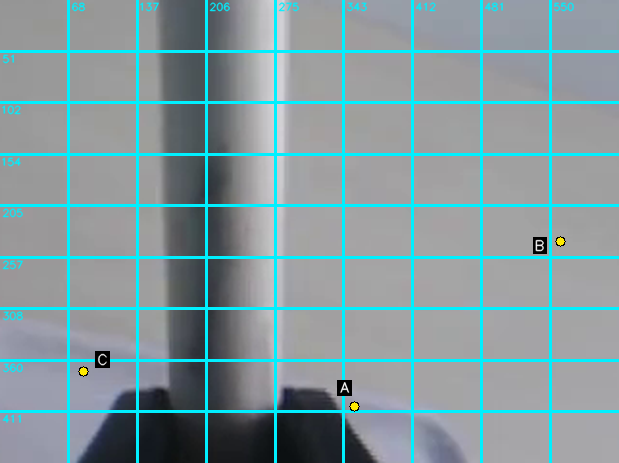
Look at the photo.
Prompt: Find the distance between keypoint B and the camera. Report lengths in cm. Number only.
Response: 61

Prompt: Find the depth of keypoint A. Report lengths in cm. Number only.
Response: 46

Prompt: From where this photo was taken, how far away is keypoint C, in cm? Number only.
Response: 41

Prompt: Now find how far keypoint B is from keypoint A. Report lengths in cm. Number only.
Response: 21

